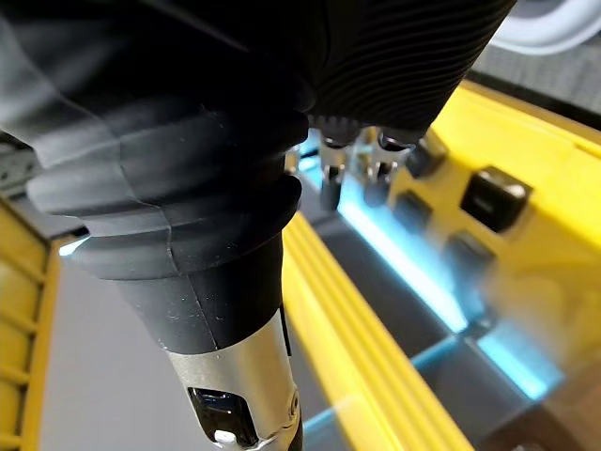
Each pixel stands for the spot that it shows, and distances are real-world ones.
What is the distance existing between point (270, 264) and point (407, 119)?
0.074m

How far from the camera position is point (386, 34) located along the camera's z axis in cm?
7.4

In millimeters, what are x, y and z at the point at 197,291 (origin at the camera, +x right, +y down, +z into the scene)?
(-25, 15, 76)

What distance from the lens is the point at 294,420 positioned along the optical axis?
4.33 inches

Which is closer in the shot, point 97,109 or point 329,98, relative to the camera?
point 97,109

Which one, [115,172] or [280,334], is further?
[280,334]

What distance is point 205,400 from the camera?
0.092 metres

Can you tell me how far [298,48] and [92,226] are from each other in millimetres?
61

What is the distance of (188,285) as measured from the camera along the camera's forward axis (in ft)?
0.245

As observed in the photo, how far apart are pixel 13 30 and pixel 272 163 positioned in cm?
4.9

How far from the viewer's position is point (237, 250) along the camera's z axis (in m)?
0.070

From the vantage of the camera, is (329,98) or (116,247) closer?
(116,247)

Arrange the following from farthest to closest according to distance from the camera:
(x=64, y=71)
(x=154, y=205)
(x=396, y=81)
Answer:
(x=396, y=81) → (x=154, y=205) → (x=64, y=71)

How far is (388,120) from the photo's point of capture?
0.355 ft

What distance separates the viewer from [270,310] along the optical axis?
9.5cm

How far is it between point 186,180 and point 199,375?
0.061 m

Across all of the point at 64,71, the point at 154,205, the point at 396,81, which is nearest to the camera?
the point at 64,71

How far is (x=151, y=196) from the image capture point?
0.061 m

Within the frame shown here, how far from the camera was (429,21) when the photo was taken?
0.071 m

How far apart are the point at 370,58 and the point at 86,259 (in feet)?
0.299

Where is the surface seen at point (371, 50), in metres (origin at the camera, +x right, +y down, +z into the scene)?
(0.022, -0.051, 0.078)

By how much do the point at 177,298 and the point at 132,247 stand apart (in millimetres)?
18

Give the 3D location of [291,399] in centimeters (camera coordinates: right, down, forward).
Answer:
(0.0, 6.3, 11.0)
